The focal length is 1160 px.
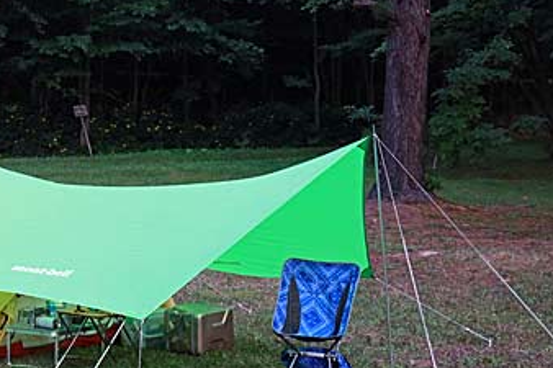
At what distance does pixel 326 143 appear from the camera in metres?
23.0

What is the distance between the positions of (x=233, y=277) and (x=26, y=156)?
12.4 m

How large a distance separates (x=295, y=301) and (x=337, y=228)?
3.06ft

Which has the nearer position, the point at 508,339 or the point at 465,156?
the point at 508,339

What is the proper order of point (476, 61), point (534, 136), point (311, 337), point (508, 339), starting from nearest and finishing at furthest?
point (311, 337) → point (508, 339) → point (476, 61) → point (534, 136)

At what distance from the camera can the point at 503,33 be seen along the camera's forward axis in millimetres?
16802

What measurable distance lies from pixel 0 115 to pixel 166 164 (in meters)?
4.93

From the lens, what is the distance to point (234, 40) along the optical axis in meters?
22.6

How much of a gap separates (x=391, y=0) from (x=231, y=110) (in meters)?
11.0

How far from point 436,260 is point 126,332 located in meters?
3.83

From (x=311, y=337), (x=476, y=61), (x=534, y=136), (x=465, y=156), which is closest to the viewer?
(x=311, y=337)

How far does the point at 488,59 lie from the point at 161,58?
33.4ft

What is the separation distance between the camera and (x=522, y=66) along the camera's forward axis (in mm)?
17967

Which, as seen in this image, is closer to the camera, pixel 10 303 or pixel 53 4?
pixel 10 303

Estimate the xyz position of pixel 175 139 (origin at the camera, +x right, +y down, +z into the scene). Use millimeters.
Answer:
(-1961, -860, 22572)

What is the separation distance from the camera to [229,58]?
73.4 ft

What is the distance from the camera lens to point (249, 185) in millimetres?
6472

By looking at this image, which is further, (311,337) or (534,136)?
(534,136)

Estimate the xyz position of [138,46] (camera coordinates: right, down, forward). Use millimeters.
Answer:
(-2562, -2552, 21367)

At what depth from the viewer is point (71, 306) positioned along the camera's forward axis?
6218mm

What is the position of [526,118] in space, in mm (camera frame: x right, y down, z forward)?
(3608, -960, 17273)

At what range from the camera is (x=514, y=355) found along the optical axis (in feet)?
21.6

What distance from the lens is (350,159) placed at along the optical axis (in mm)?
6645
